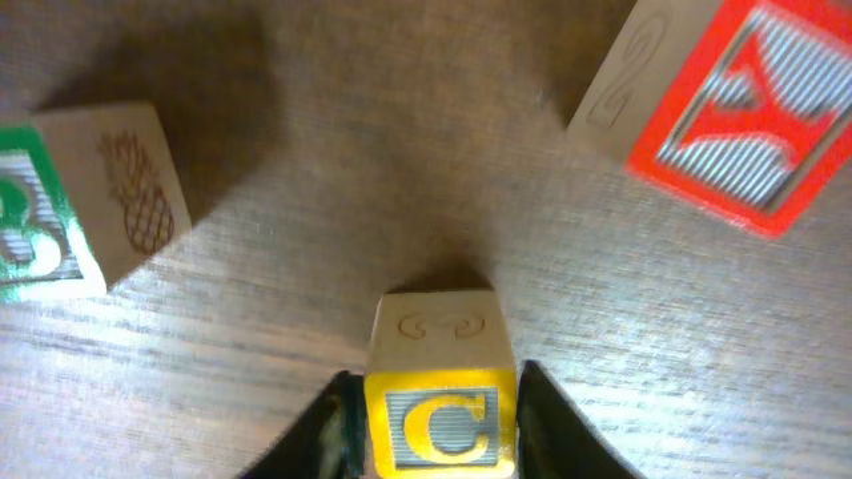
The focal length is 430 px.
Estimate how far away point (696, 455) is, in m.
0.130
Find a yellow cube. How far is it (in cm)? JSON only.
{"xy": [439, 385], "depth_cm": 8.2}
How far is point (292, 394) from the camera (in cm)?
12.4
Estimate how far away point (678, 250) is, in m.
0.103
